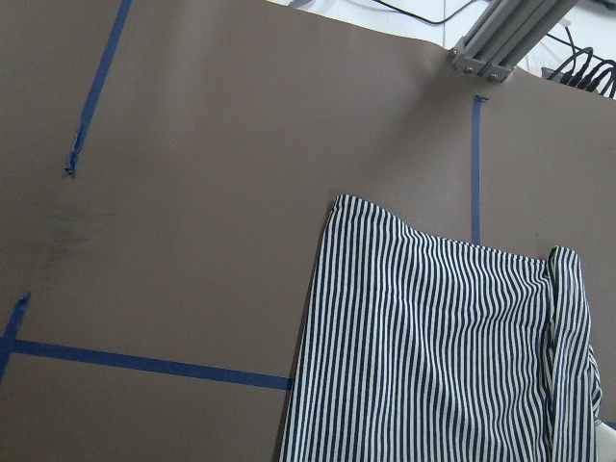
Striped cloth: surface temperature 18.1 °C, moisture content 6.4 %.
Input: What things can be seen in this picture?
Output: A striped cloth, a brown tabletop with strips of blue tape, a grey metal post and some dark cables are in view.
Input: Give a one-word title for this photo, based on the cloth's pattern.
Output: Stripes
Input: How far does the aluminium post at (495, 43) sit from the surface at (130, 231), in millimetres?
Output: 424
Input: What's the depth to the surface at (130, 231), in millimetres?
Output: 392
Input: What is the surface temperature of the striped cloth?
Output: The striped cloth's surface temperature is 18.1 °C.
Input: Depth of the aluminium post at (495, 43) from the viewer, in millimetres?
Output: 486
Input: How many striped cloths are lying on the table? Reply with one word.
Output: One
